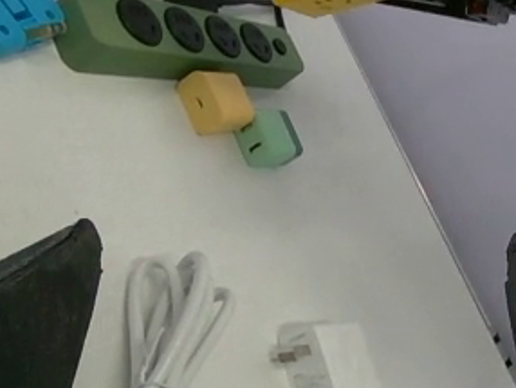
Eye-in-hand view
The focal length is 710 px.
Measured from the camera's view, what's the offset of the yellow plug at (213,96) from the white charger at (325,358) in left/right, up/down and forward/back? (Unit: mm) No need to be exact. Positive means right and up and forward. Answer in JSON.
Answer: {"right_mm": -78, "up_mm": 168, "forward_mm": 49}
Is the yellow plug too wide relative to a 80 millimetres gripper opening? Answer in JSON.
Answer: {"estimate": false}
